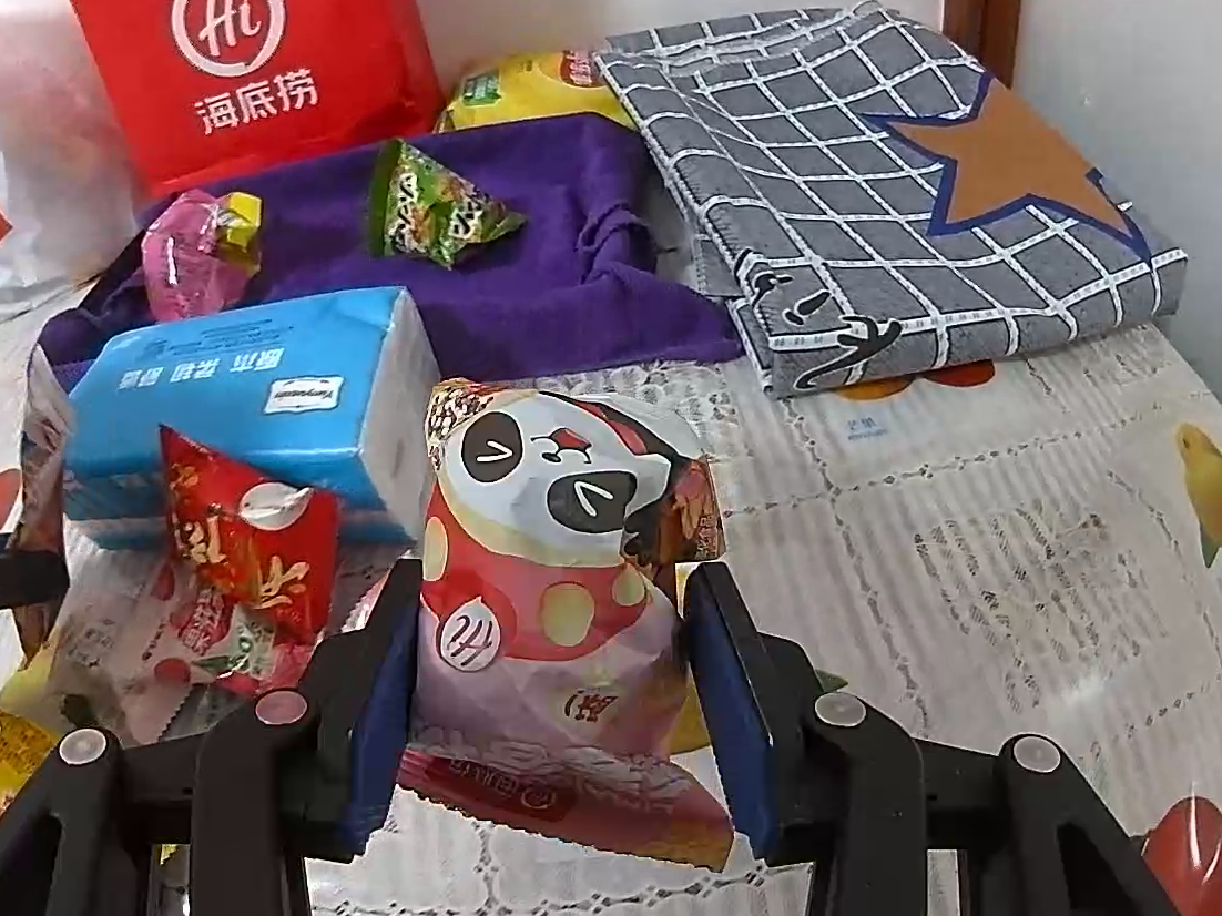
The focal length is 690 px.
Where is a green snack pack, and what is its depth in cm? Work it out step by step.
Pixel: (426, 212)
Edges: (409, 254), (459, 175)
Span in the image = √((459 − 409)² + (254 − 175)²) = 93 px
Real span ≈ 4.9 cm
Depth = focal length × real span ÷ span in the image = 690 × 4.9 ÷ 93 = 36.4 cm
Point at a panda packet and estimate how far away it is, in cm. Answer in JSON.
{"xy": [568, 508], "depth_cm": 10.2}
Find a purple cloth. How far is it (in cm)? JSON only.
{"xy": [568, 293], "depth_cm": 26.8}
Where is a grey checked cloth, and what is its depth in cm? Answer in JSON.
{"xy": [833, 242], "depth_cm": 27.7}
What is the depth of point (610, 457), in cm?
11.0
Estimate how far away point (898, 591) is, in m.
0.19
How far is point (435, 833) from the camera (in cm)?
15.6
